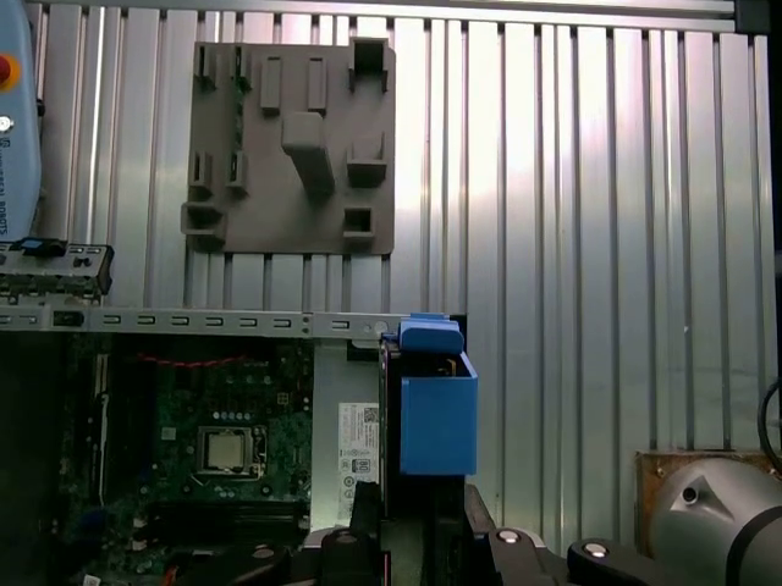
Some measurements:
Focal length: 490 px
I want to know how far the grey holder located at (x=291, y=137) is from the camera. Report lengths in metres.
0.349 metres

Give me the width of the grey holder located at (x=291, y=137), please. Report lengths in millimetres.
205 millimetres

